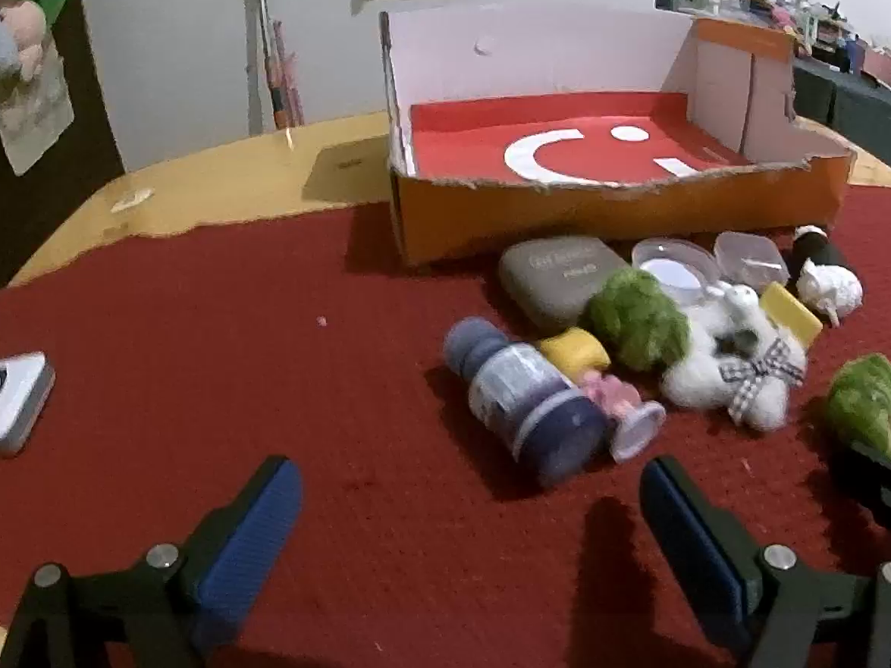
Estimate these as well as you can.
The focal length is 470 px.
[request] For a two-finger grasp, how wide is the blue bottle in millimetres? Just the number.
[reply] 27
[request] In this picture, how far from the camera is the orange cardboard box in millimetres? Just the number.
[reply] 188
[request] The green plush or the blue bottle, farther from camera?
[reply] green plush
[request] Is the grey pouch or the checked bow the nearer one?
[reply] checked bow
